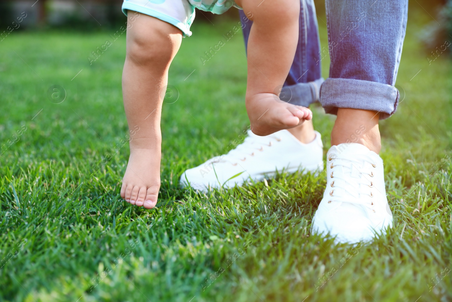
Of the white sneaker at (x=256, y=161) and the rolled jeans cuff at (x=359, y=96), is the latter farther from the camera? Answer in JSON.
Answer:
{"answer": false}
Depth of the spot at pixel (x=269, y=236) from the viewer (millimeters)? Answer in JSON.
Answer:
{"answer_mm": 717}
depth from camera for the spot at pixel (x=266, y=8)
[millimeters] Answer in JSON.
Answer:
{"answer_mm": 728}
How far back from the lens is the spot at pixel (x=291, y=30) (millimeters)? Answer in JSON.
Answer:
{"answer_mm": 749}
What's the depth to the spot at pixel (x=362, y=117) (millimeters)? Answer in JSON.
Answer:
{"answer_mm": 805}
